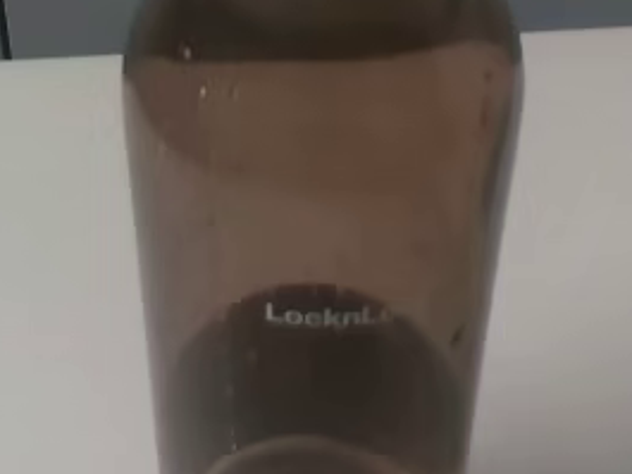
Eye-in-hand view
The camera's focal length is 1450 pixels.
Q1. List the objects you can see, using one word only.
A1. Bottle

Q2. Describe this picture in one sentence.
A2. A close view shows a see-through brown bottle with pale lettering against a whitish surface, with a dark grey area behind it.

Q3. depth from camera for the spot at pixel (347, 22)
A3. 0.206 m

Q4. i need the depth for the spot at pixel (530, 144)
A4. 0.471 m

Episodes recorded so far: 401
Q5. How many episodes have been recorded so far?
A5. So far, 401 episodes have been recorded.

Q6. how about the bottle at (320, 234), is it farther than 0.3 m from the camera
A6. nope

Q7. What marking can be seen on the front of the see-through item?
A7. It has pale lettering that reads "LocknL" before it fades out at the right.

